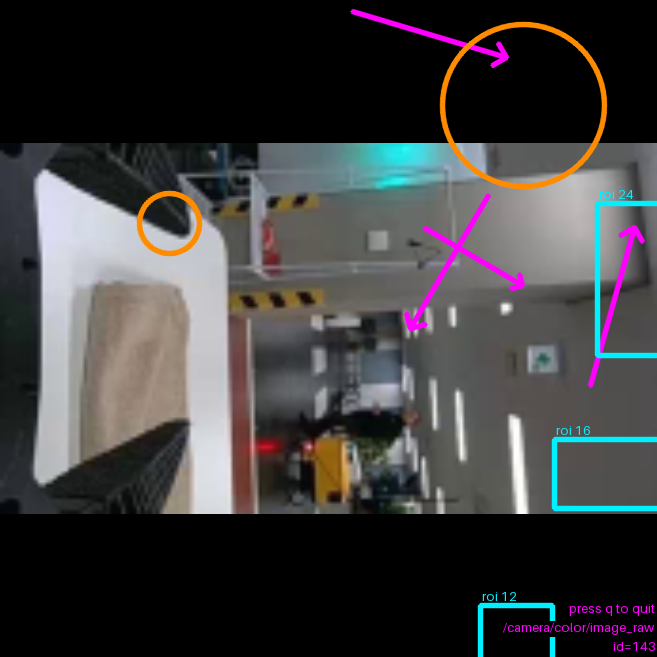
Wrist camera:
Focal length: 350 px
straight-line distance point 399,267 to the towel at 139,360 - 184 cm
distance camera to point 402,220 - 214 cm
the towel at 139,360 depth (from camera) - 38 cm
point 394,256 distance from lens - 214 cm
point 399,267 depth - 206 cm
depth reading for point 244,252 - 224 cm
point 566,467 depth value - 293 cm
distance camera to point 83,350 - 31 cm
